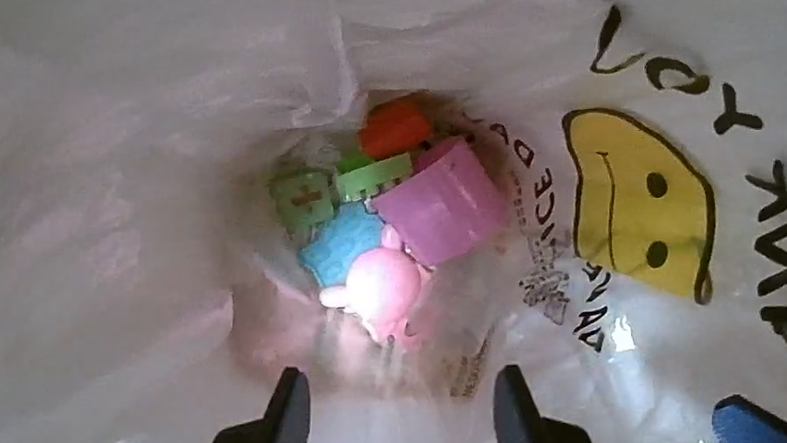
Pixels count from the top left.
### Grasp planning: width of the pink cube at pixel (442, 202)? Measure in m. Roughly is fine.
Around 0.06 metres.

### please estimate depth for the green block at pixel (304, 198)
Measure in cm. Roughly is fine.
Around 32 centimetres.

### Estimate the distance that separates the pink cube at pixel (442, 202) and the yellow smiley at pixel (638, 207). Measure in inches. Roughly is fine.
Around 5 inches.

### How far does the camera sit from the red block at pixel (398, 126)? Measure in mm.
Around 287 millimetres.

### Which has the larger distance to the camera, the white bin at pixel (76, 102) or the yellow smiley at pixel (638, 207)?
The yellow smiley.

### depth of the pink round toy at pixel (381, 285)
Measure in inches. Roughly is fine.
Around 13 inches.

